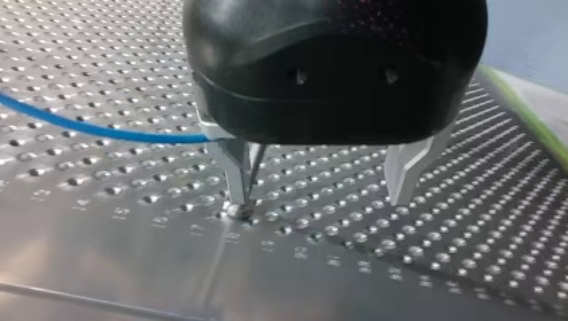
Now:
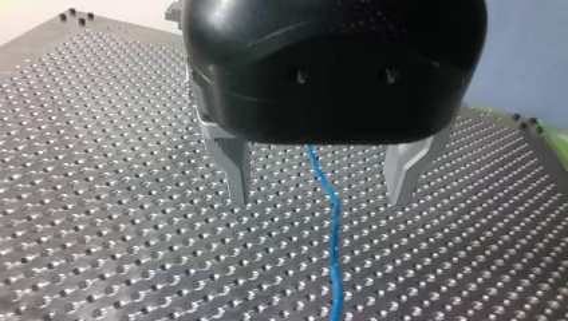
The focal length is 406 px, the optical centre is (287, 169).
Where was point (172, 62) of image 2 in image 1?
out of view
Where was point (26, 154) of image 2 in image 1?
out of view
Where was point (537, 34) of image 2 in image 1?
out of view
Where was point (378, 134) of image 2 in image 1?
on the gripper
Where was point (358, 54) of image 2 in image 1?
on the gripper
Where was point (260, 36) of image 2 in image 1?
moved
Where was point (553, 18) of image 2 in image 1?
out of view
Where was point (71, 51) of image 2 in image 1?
out of view
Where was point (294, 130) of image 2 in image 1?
on the gripper
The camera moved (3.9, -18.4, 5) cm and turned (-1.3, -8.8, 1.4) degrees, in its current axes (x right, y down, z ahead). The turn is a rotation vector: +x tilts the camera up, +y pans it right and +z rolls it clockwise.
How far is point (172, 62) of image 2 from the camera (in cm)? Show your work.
In image 1: out of view, so can't triangulate
Estimated depth ≈ 61.6 cm
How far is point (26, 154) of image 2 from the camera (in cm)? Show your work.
In image 1: out of view, so can't triangulate
Estimated depth ≈ 40.0 cm
